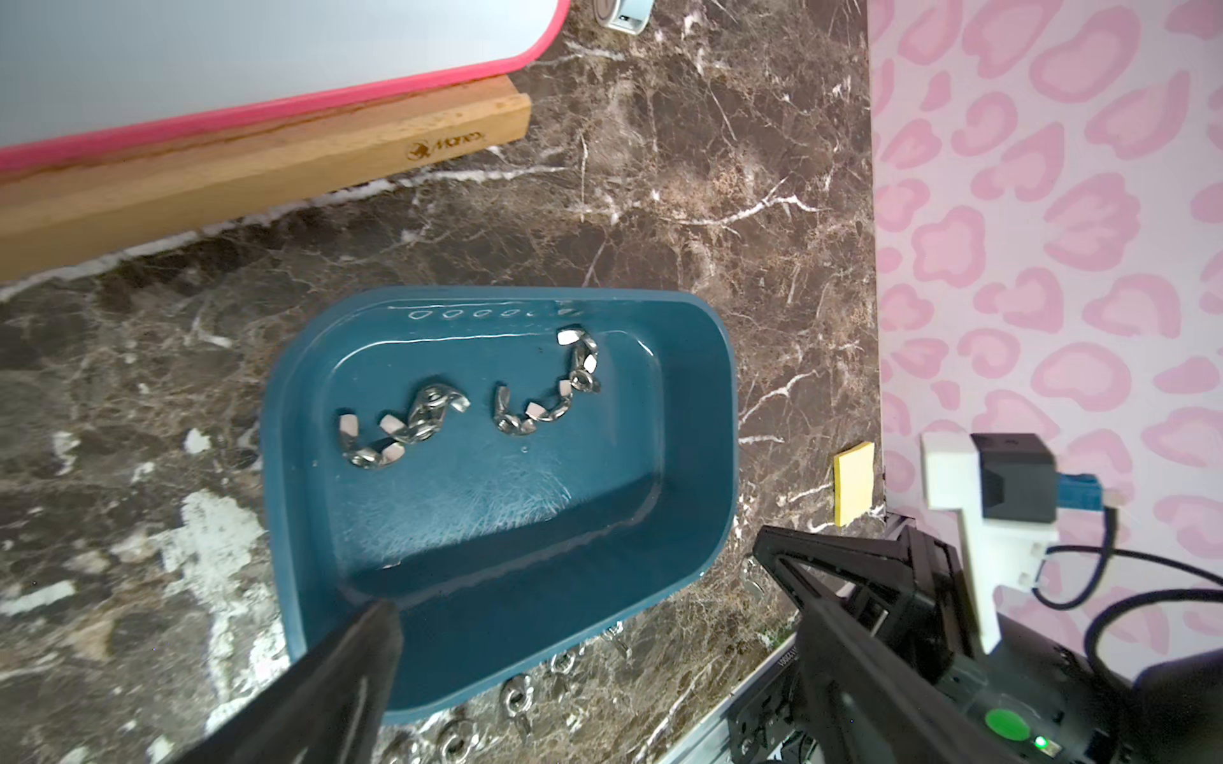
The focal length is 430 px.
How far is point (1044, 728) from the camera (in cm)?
19.7
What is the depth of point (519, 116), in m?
0.20
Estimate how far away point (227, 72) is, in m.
0.13
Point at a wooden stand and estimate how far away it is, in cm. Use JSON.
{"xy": [264, 167], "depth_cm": 14.3}
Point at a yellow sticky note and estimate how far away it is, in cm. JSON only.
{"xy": [853, 488], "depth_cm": 49.6}
